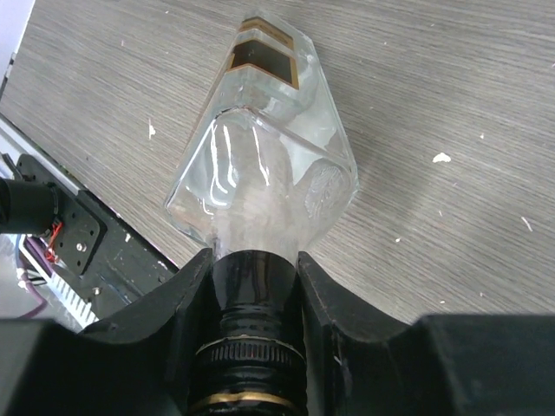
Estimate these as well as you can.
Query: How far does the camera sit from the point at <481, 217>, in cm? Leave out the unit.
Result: 24.5
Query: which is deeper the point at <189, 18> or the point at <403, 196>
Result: point at <189, 18>
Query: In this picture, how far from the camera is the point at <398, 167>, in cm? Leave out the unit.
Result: 27.1
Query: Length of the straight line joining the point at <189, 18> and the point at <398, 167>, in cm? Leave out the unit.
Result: 26.1
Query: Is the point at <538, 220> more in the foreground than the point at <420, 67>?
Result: yep
